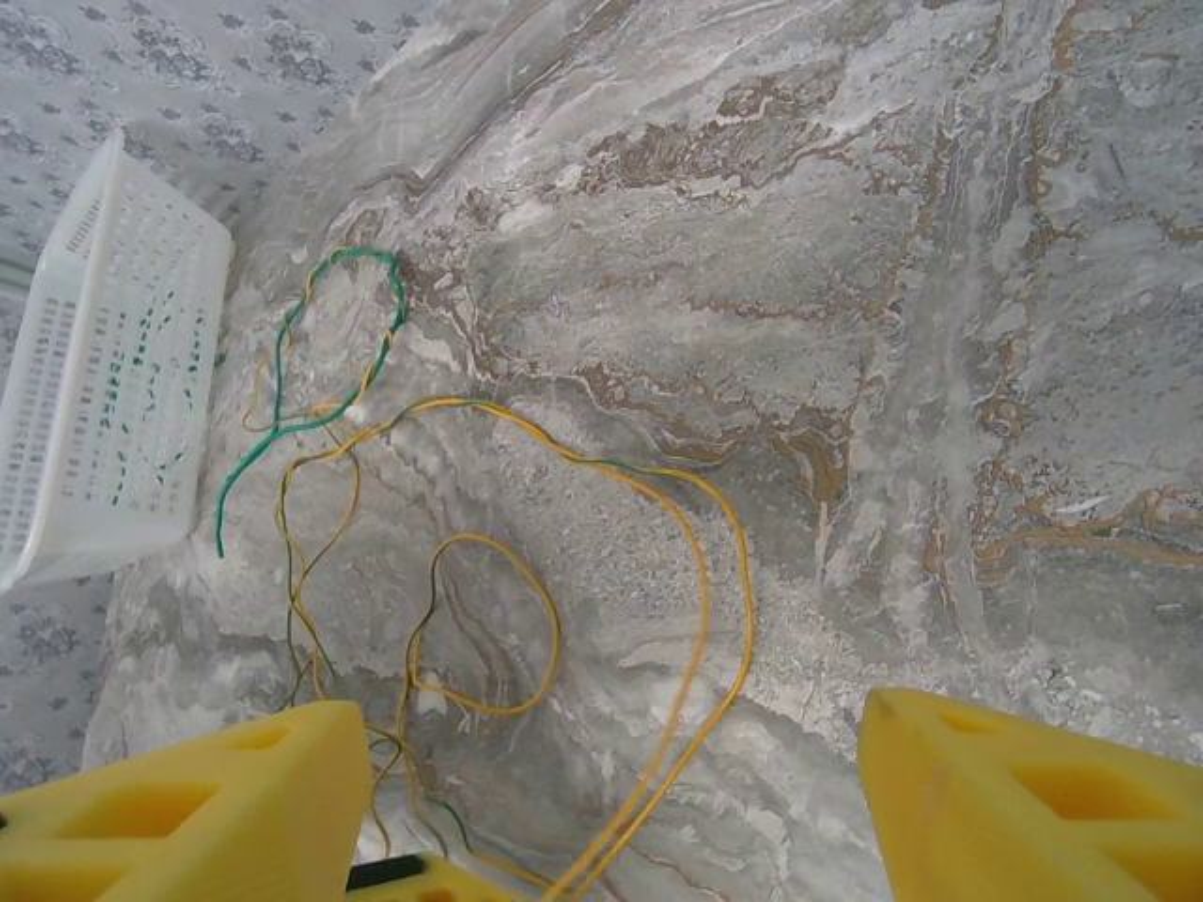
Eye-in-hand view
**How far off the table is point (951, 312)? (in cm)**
0.0 centimeters

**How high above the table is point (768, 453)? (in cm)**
0.0 centimeters

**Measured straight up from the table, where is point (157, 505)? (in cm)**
3.3 centimeters

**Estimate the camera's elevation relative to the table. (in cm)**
19.3 centimeters

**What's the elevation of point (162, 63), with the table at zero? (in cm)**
10.0 centimeters

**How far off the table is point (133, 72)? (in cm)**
11.1 centimeters

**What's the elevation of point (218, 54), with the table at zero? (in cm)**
7.5 centimeters

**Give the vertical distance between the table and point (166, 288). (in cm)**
5.3 centimeters

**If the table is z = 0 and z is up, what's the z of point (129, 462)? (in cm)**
5.7 centimeters

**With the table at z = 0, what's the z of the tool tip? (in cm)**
11.9 centimeters

